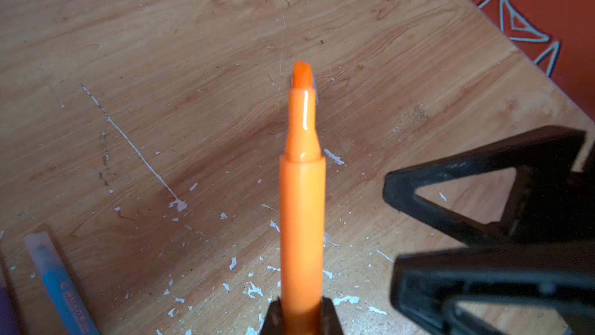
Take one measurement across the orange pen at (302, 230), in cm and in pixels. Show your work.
True size: about 1.4 cm
Endpoints: (280, 230), (323, 230)
Apparent size = 323 - 280 = 43 px
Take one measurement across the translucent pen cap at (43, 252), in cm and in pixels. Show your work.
True size: about 3.6 cm
Endpoints: (34, 233), (51, 270)
Apparent size = sqrt((51 - 34)^2 + (270 - 233)^2) = 41 px
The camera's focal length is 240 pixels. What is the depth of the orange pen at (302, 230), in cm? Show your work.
Depth = focal length * true size / apparent size = 240 * 1.4 / 43 = 7.8 cm
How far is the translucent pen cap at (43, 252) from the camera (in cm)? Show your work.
Depth = focal length * true size / apparent size = 240 * 3.6 / 41 = 21.1 cm
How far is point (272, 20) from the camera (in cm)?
33.8
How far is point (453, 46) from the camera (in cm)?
37.6
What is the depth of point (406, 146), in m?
0.31
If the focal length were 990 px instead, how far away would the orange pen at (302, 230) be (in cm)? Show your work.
Depth = focal length * true size / apparent size = 990 * 1.4 / 43 = 32.2 cm
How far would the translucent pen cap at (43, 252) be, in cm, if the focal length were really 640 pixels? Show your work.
Depth = focal length * true size / apparent size = 640 * 3.6 / 41 = 56.2 cm
